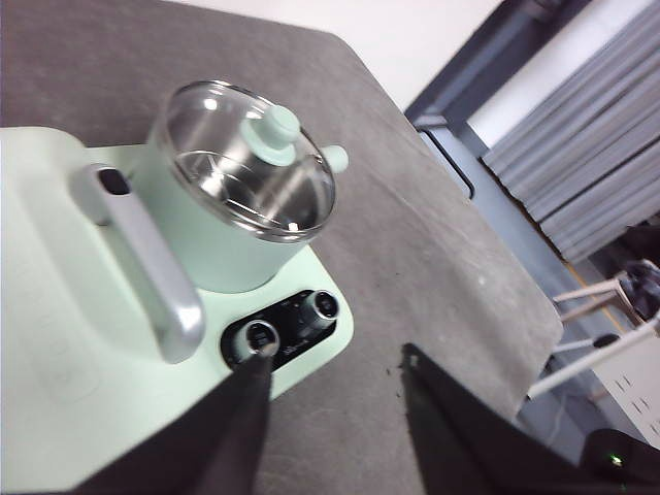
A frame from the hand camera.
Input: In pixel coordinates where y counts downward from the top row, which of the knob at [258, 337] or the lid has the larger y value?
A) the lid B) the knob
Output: B)
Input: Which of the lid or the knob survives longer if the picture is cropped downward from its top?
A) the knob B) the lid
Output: A)
